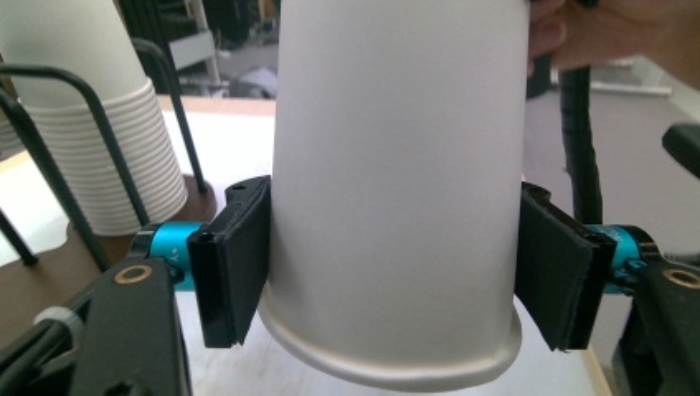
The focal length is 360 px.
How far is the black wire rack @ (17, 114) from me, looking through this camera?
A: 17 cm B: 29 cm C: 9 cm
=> A
